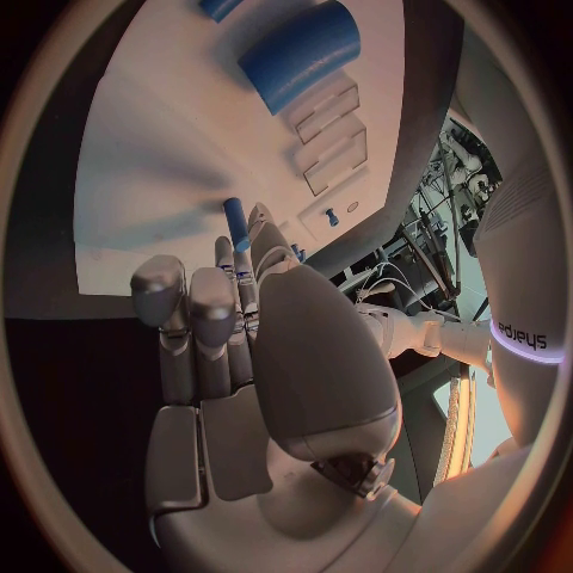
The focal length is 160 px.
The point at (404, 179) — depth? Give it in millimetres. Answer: The depth is 237 mm.
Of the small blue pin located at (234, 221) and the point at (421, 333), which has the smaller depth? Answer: Pretty sure it's the small blue pin located at (234, 221).
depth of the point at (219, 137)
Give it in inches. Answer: 3.6 in.
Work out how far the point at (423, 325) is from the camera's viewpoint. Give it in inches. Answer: I'd say 15.3 in.
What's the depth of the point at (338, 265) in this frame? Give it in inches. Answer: About 23.5 in from the camera.
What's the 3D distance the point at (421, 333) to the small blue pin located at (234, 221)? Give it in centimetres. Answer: Best guess: 56.6 cm.
